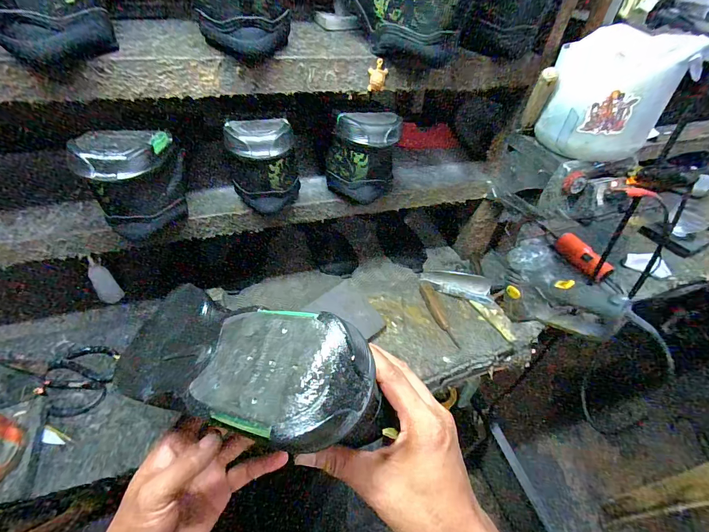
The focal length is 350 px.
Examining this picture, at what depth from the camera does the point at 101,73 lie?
0.34 metres

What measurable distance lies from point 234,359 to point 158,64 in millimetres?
315

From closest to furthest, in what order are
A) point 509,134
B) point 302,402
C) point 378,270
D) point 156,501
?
1. point 302,402
2. point 156,501
3. point 509,134
4. point 378,270

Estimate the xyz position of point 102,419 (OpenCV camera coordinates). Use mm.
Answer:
(-352, 214, 484)

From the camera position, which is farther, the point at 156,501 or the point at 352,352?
the point at 156,501

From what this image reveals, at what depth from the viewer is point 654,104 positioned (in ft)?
1.45

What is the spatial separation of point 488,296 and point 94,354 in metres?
0.69

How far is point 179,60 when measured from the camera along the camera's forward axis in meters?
0.36

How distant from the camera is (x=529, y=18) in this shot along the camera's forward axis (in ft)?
1.58

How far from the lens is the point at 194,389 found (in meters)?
0.26

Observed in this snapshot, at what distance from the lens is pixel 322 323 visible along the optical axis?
234 millimetres

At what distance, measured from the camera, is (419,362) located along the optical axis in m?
0.58

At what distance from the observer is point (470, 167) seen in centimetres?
61.6

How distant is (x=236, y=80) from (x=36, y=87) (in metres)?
0.18

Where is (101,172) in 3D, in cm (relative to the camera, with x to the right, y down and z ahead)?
(-26.3, -9.7, 36.0)

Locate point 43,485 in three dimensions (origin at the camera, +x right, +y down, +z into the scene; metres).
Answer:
(-0.382, 0.271, 0.427)

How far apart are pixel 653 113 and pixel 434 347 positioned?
44.6cm

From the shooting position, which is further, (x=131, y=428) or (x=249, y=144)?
(x=131, y=428)

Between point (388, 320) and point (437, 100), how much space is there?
0.37m

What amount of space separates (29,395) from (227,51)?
53.2 cm

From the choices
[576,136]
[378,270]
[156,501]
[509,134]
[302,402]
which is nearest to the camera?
[302,402]

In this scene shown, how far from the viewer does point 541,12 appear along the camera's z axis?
475 millimetres

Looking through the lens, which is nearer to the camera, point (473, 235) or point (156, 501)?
point (156, 501)
